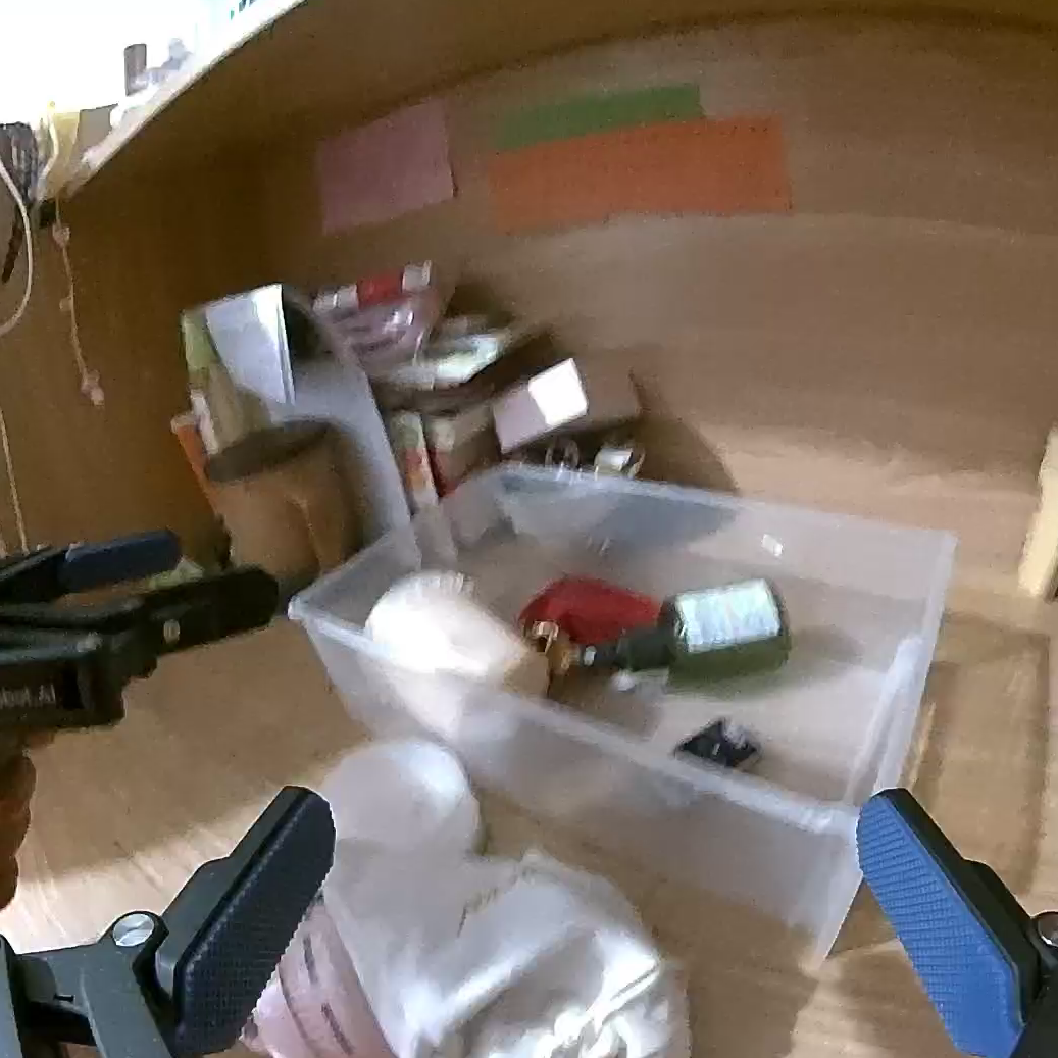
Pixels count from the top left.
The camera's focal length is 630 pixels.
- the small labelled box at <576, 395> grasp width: 44 millimeters
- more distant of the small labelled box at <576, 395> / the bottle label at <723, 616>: The small labelled box
